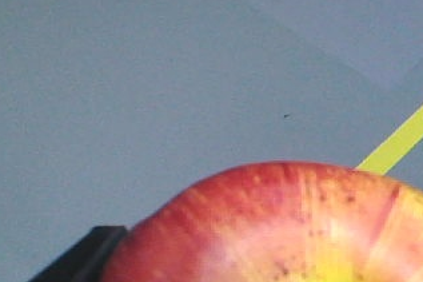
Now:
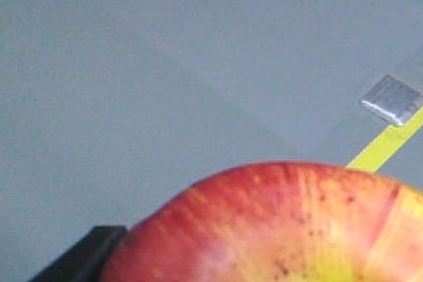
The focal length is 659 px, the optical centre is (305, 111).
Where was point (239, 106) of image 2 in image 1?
[321, 48]
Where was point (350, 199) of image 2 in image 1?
moved
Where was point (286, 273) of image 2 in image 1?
moved
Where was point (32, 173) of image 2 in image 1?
[131, 106]
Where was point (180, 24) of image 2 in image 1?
out of view
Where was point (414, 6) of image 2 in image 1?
out of view
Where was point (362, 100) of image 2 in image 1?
out of view
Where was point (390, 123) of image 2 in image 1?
out of view
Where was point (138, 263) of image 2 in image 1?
on the gripper
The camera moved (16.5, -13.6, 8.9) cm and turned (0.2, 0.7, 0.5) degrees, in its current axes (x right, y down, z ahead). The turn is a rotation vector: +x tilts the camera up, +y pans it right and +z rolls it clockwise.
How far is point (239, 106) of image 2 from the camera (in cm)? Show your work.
Same point in image 1: (321, 48)
Lens distortion: small
With the camera's turn undone = (321, 48) rotated by (-0.2, -0.7, -0.5) degrees = (312, 50)
Shift in x = 312 - 239 = 73 px
Pixels from centre = 312 - 305 = 7 px
Depth = (focal length * move right - pixels from centre * move ahead) / shift = (659 * 16.5 - 7 * 8.9) / 73 = (10873.5 - 62.3) / 73 = 10811.2 / 73 = 148.1 cm
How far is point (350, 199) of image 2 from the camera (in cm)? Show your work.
Same point in image 1: it moved, so can't triangulate
Depth by eye: about 10.4 cm
